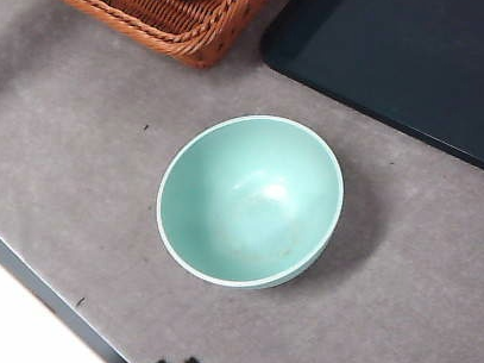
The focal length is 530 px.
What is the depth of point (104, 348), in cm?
39.6
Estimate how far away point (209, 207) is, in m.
0.391
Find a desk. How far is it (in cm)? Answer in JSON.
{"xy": [403, 358], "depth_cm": 32.8}
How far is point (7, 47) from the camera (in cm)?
54.0
